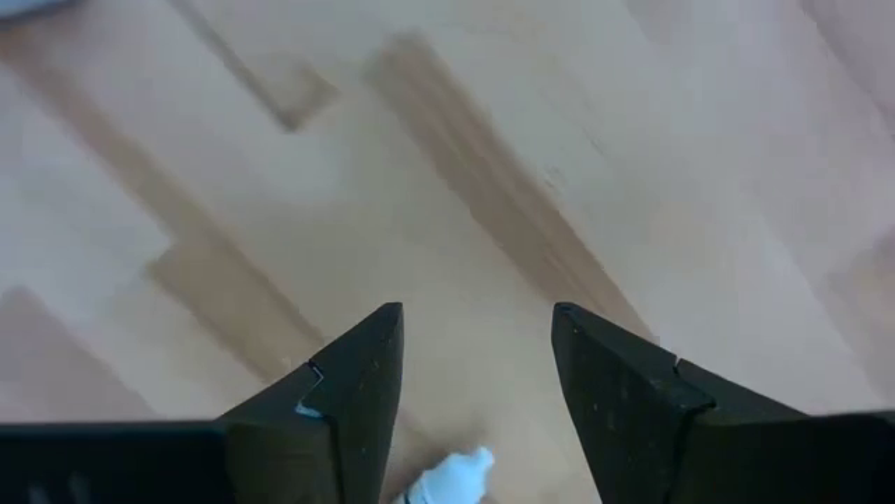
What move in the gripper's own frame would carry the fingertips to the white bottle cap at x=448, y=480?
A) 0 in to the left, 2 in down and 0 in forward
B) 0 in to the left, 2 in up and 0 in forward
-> A) 0 in to the left, 2 in down and 0 in forward
